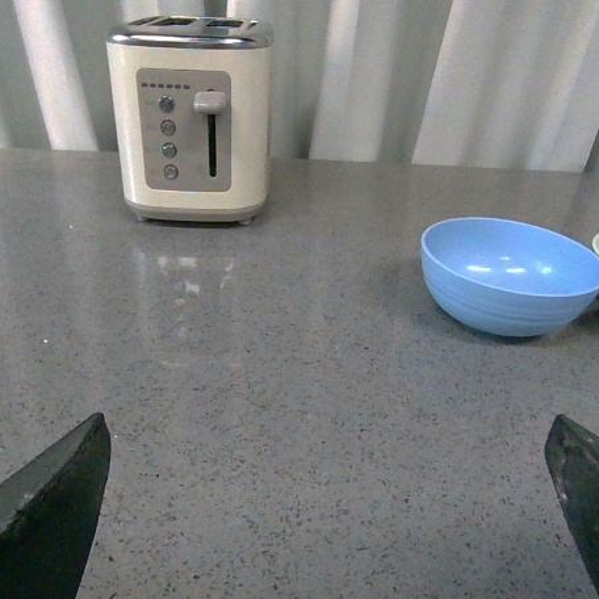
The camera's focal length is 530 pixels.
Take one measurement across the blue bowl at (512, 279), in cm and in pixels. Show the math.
Physical span ~ 11.6 cm
Edge pixels: (422, 261), (595, 295)
Apparent span = sqrt((595 - 422)**2 + (295 - 261)**2) = 176 px
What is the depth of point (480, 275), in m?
0.449
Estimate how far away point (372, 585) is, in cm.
22.8
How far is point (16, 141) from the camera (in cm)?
79.5
